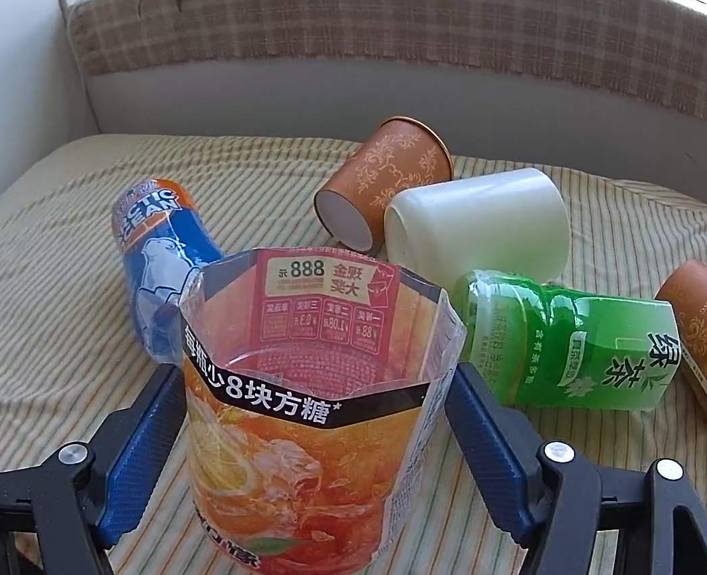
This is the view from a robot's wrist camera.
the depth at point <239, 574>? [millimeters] Around 150 mm
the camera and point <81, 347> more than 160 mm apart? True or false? True
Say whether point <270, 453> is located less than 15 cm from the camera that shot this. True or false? True
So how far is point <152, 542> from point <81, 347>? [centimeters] Around 14.2 cm
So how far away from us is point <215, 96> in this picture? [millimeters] Around 501 mm
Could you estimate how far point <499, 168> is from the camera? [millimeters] Around 359 mm
